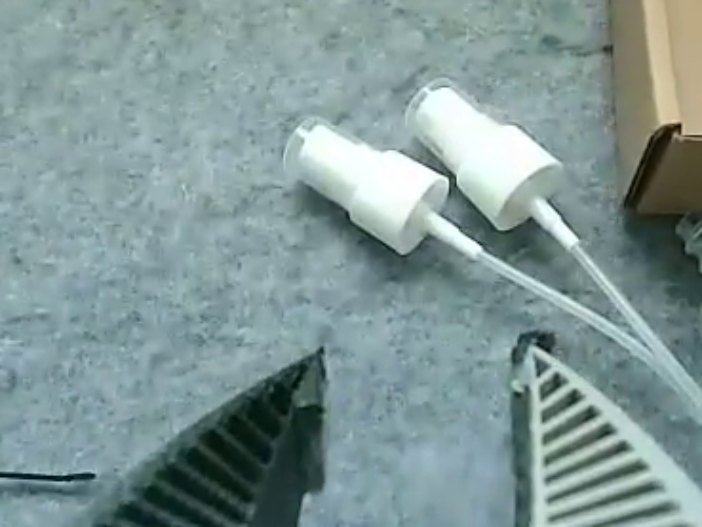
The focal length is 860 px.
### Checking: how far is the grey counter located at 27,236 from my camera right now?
~24.6 centimeters

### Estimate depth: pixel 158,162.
~25.1 centimeters

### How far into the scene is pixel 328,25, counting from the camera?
~26.2 centimeters

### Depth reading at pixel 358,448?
~21.3 centimeters

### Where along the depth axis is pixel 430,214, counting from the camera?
~22.1 centimeters

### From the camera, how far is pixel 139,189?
~24.8 centimeters

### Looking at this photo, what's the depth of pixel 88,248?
~24.3 centimeters

